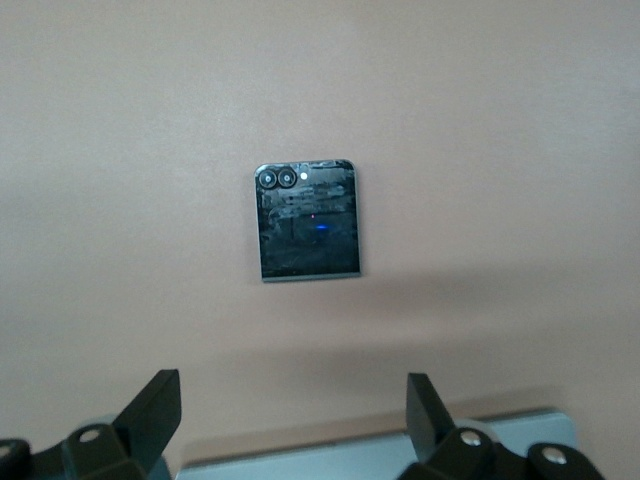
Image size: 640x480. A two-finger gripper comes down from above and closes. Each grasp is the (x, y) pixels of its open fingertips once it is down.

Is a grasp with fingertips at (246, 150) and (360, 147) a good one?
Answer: No

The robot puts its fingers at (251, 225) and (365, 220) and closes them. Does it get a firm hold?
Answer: Yes

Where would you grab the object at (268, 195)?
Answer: [[246, 225], [370, 219]]

